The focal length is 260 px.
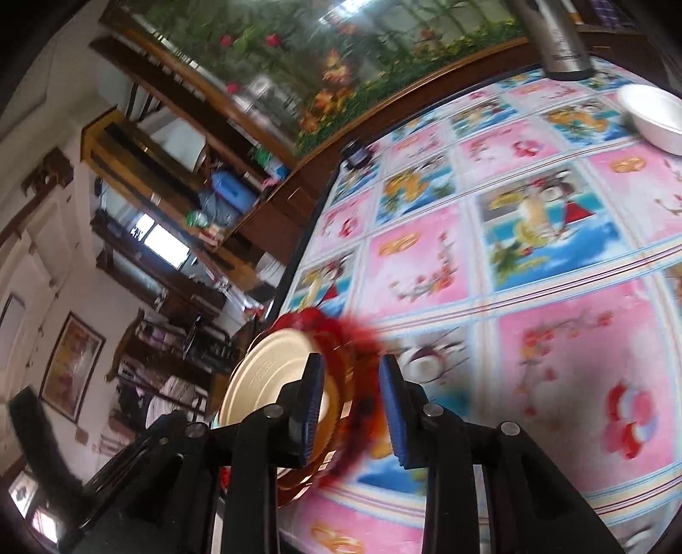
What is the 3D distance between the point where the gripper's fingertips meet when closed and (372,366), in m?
0.100

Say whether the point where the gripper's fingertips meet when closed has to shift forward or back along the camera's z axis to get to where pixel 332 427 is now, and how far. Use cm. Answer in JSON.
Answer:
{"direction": "forward", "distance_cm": 2.8}

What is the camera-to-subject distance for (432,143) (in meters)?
0.389

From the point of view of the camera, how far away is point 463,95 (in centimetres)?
42.7

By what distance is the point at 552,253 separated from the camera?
156 millimetres

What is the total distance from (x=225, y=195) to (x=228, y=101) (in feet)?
2.113

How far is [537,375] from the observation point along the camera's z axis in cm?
12.5

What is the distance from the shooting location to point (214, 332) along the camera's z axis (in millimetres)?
1086

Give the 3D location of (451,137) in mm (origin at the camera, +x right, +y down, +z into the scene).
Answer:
(174, -261, 359)

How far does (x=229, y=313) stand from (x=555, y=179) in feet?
11.220

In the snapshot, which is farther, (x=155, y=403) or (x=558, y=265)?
(x=155, y=403)

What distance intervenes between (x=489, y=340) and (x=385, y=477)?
0.122m

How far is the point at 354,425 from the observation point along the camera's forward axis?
197 millimetres

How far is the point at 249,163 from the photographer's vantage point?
1414 mm

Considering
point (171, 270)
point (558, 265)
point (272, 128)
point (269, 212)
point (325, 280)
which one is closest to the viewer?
point (558, 265)

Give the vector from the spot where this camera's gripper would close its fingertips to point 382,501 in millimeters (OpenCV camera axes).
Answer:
(23, 108, 9)

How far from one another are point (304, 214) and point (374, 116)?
731 millimetres

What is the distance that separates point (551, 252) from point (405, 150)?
38.2cm

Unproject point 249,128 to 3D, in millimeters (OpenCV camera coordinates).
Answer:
(-561, -942, 1214)

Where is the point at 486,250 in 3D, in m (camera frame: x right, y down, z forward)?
(0.121, -0.037, 0.205)

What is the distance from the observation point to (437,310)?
0.210 metres

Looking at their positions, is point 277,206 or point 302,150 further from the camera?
point 277,206

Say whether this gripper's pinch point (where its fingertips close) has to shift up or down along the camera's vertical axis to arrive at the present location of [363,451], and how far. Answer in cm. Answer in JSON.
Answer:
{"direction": "down", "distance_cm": 8.6}

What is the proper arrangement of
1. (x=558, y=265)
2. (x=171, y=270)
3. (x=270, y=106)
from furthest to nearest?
(x=171, y=270)
(x=270, y=106)
(x=558, y=265)

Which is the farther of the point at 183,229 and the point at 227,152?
the point at 183,229

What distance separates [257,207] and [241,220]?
0.753ft

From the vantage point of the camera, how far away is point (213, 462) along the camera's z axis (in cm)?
6.2
